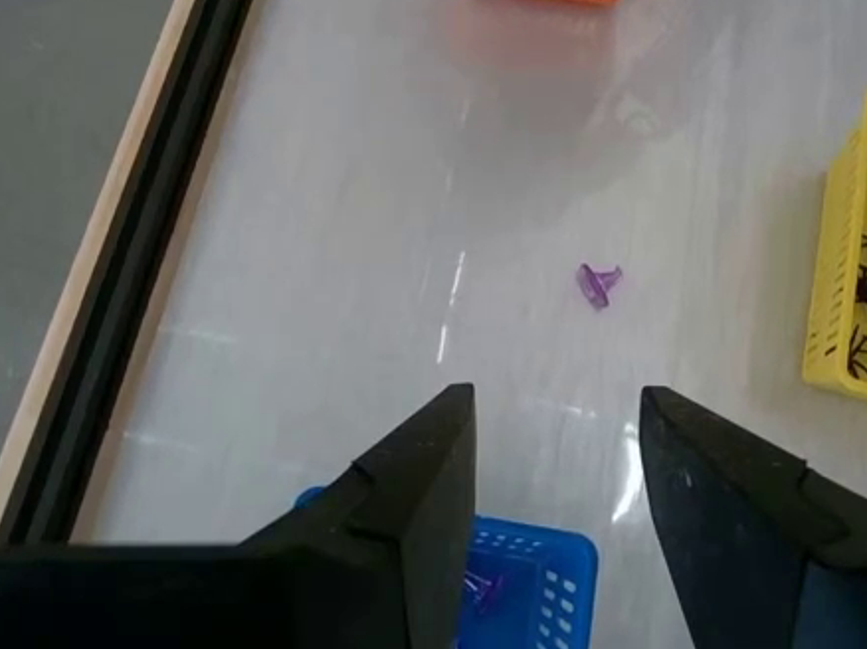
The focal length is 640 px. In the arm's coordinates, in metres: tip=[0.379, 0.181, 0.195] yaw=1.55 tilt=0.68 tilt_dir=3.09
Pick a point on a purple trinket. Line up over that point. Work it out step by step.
Purple trinket: at (487, 588)
Going straight down, the gripper lands at: (515, 481)
Error right in the picture ≈ -0.012 m
Error up in the picture ≈ -0.045 m
Picture right, in the arm's axes = (cos(yaw), sin(yaw)) = (cos(1.55), sin(1.55)) = (0.021, 1.000)
Picture up, in the arm's axes = (-sin(yaw), cos(yaw)) = (-1.000, 0.021)
Move = error right × picture right + error up × picture up = -0.012 × (0.021, 1.000) + (-0.045) × (-1.000, 0.021) = (0.045, -0.013) m
New position = tip + move = (0.379, 0.181) + (0.045, -0.013) = (0.424, 0.168) m
Length of the move = √(0.045² + (-0.013)²) = 0.047 m
Lined up already (within 0.02 m)? 0.047 ≥ 0.02, so no
